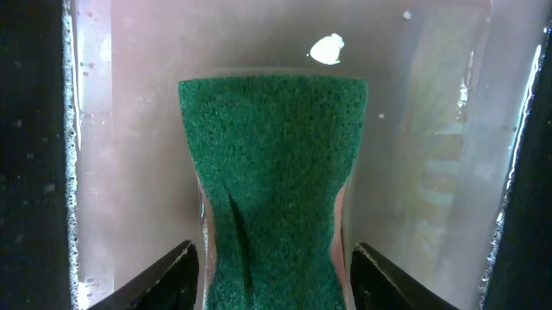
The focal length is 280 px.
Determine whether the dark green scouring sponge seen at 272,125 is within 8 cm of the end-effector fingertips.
Yes.
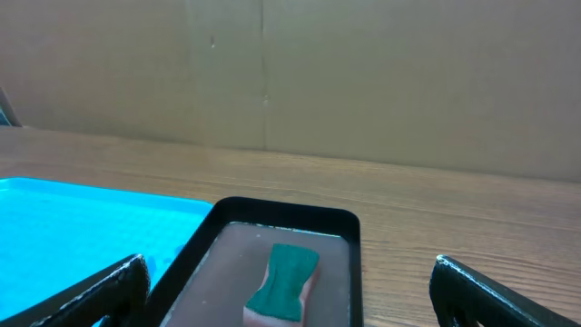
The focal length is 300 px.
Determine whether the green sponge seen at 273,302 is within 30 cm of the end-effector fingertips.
Yes.
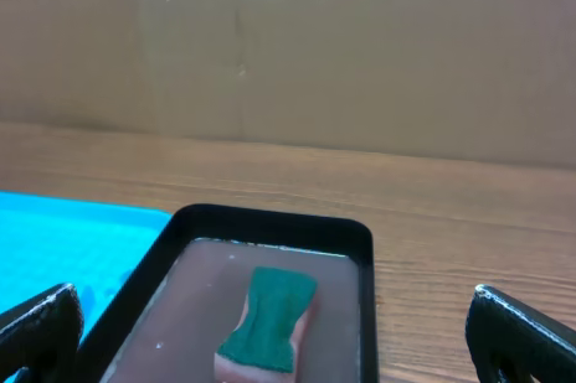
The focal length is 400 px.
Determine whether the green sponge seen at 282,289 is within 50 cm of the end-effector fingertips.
Yes.
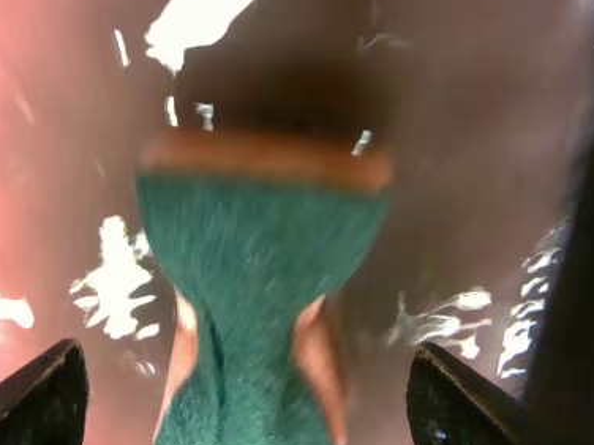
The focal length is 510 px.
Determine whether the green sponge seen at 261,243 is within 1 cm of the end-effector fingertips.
No.
